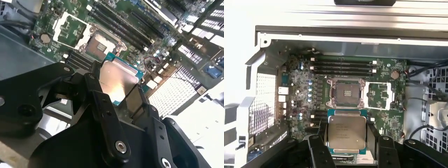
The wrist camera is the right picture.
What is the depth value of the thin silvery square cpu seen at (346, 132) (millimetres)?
about 157 mm
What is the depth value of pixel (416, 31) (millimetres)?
about 190 mm
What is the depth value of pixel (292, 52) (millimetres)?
about 327 mm
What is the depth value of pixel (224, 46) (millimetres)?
about 370 mm
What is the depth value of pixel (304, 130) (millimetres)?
about 347 mm
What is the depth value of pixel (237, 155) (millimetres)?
about 195 mm
